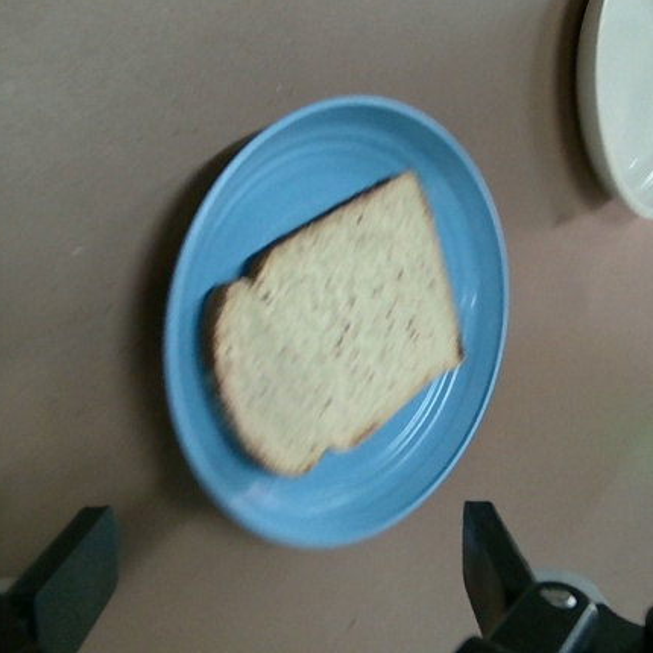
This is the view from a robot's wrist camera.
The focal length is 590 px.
Prompt: For pointing straight at the plate at (295, 169), is the needed shift up or down in the camera frame?
Response: Up.

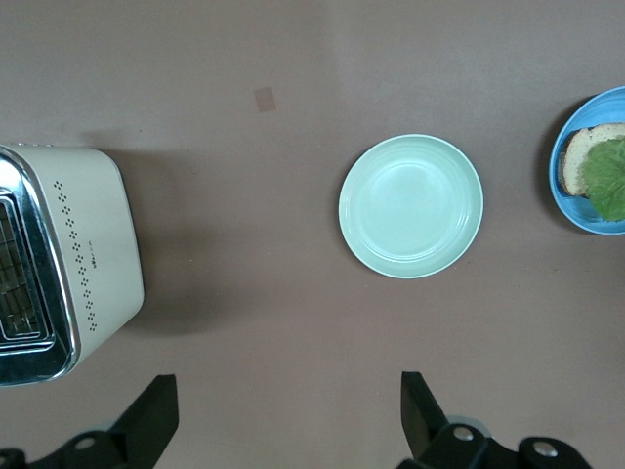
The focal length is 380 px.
Prompt: For pointing straight at the toaster at (68, 265), is the needed shift up or down in the camera frame?
Response: Up.

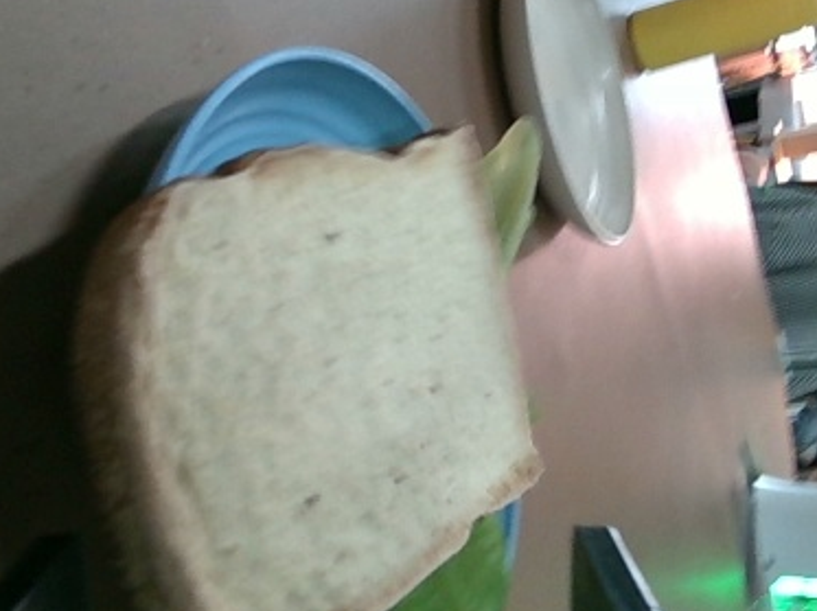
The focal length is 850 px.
Prompt: For pointing straight at the bread at (316, 397), is the needed shift up or down in the camera frame?
Response: Up.

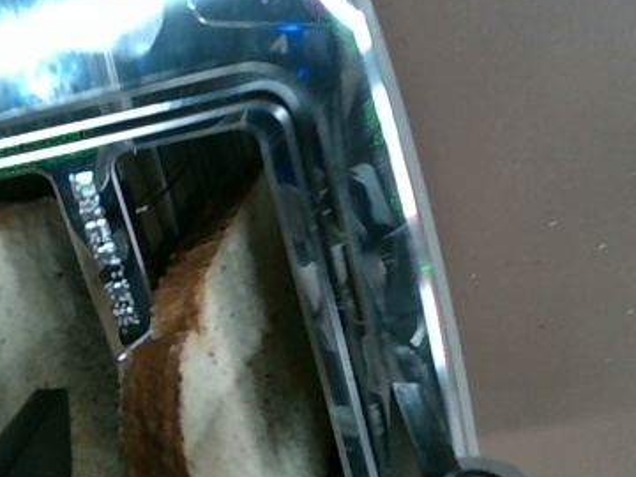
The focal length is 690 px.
Prompt: For pointing straight at the toaster at (147, 22), is the needed shift up or down in the camera frame?
Response: Up.

